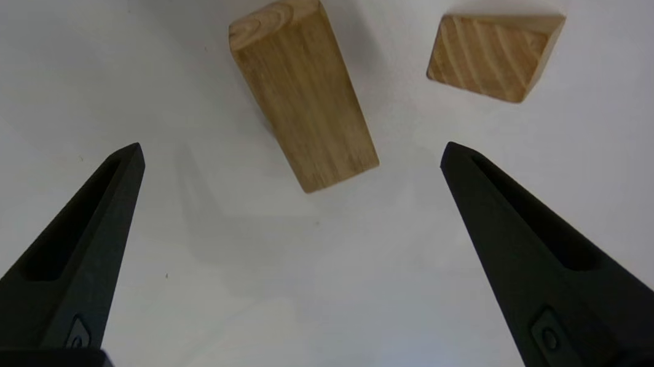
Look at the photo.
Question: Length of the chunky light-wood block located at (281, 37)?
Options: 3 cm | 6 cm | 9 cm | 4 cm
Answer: 6 cm

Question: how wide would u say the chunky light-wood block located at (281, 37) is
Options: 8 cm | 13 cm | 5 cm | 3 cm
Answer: 3 cm

